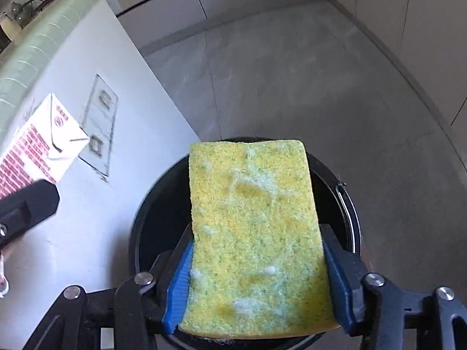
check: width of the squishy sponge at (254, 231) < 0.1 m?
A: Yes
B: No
A
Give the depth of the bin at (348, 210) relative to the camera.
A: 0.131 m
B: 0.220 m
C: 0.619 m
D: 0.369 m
B
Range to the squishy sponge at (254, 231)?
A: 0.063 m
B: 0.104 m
B
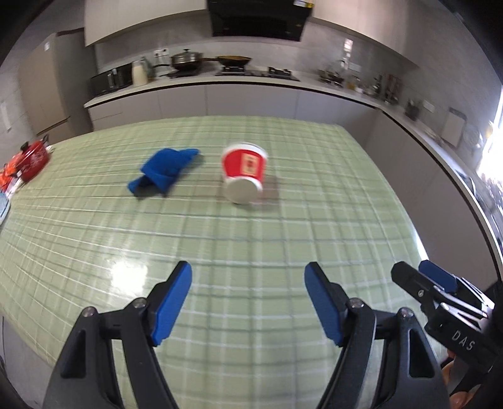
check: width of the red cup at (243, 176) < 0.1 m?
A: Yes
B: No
A
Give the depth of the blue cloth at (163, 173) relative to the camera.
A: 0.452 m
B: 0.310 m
B
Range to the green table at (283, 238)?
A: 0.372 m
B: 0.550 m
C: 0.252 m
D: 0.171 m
C
